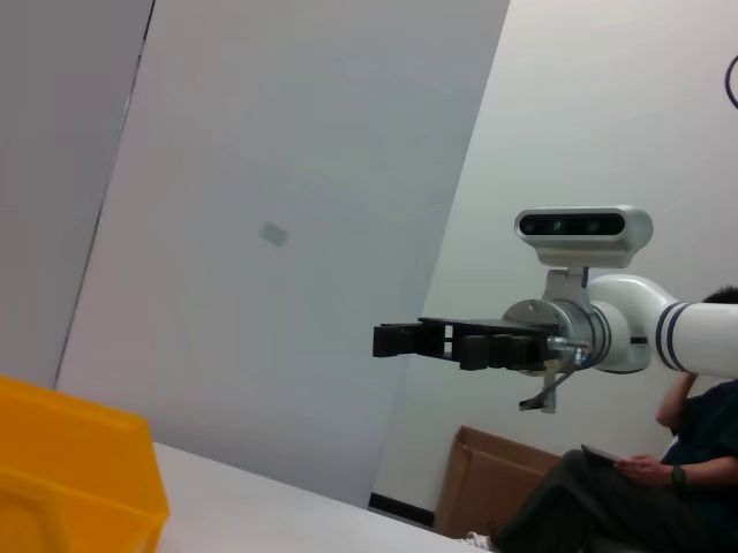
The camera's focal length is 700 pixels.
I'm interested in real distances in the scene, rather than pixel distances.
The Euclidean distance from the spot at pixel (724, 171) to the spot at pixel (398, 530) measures 244.8 centimeters.
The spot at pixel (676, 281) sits 270.4 centimeters from the camera.
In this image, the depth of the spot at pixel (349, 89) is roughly 83.6 centimeters.
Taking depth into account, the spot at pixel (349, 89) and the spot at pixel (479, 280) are 200.1 centimeters apart.
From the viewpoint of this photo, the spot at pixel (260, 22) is 82.2 centimeters away.
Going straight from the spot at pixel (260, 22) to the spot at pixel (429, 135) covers 23.7 centimeters.
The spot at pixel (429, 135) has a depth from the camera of 84.8 centimeters.
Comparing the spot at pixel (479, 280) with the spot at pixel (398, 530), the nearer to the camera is the spot at pixel (398, 530).
